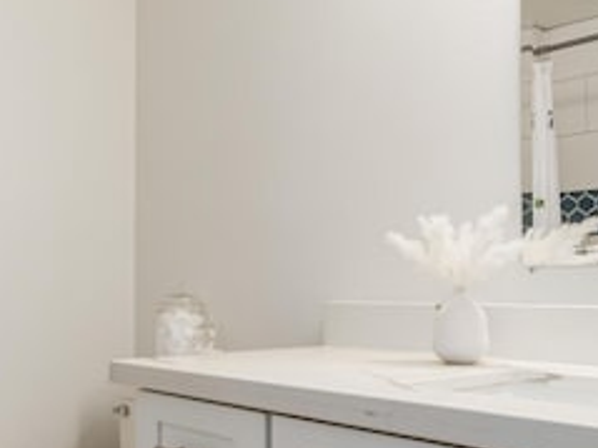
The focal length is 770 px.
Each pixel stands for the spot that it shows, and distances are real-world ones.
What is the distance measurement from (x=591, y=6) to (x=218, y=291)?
3.93 feet

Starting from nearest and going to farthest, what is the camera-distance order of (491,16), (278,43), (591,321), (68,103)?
(591,321) < (491,16) < (278,43) < (68,103)

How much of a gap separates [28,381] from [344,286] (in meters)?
1.04

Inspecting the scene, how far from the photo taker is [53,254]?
2.31 m

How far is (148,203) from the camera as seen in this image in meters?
2.45

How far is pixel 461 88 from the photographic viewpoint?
160 cm

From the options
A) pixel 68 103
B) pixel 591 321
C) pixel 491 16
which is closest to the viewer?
pixel 591 321

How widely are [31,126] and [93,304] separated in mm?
569

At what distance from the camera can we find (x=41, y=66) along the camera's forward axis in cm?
232

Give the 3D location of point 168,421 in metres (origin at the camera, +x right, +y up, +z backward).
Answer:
(-0.22, -0.33, -1.27)

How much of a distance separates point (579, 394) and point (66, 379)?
5.43 ft

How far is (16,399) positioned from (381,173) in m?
1.26

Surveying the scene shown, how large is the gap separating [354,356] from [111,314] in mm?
1157

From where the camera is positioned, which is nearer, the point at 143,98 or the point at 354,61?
the point at 354,61

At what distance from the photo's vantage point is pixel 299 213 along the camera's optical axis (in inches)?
76.2

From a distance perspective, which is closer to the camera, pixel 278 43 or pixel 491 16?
pixel 491 16

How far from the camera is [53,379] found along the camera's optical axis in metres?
2.27

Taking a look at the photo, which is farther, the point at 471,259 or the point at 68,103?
the point at 68,103

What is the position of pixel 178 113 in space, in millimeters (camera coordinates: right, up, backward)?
(-365, 330, -2351)

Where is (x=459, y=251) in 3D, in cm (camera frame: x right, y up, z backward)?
(28, -5, -135)

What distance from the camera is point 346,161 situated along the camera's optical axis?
5.99 feet

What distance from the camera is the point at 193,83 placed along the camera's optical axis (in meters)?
2.30

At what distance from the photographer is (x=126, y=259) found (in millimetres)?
2479
